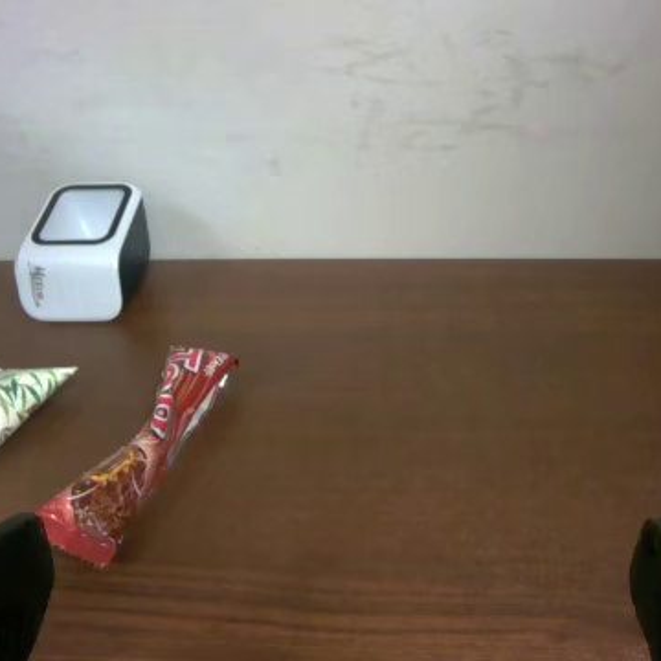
Is the gap between the fingertips and the snack seen at [89, 513] smaller than 100 mm?
a) No b) Yes
-> a
